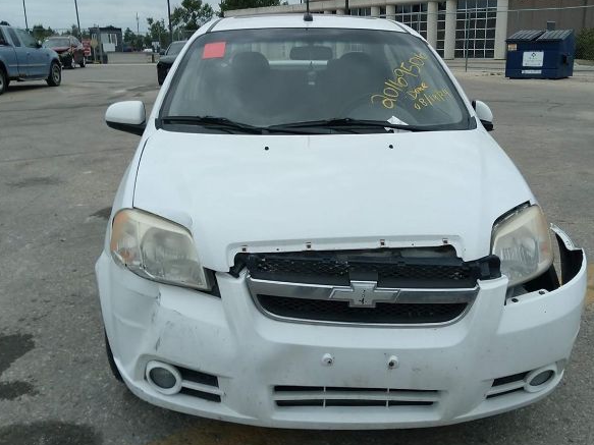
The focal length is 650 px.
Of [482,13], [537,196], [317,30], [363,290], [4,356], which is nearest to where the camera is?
[363,290]

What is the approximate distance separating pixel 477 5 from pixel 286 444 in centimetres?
4562

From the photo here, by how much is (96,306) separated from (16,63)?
1619 cm

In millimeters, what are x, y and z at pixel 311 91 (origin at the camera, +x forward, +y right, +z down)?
(3540, 79, -713)

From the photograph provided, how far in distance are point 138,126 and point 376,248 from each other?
7.48ft

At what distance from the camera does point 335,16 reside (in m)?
4.37

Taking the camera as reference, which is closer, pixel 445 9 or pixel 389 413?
pixel 389 413

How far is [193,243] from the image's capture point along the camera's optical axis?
7.71 feet

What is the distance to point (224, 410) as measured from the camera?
2304 mm

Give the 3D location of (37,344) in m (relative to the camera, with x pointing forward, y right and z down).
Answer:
(3.48, -1.36, 0.64)

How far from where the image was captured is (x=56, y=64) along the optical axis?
67.3ft

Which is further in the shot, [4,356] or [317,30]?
[317,30]

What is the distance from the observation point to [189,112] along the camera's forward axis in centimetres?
343

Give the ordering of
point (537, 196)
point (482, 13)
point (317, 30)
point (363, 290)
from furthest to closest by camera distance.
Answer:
point (482, 13)
point (537, 196)
point (317, 30)
point (363, 290)

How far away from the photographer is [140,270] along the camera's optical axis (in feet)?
7.94

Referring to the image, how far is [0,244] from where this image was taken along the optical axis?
5.17 m

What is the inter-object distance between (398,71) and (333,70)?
1.28ft

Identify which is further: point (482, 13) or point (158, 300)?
point (482, 13)

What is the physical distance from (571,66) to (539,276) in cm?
2243

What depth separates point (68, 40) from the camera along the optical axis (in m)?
35.1

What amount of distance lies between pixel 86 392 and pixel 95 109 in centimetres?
1247

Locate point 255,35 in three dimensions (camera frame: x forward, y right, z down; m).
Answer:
(3.96, -0.25, -1.13)

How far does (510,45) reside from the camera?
23415 millimetres
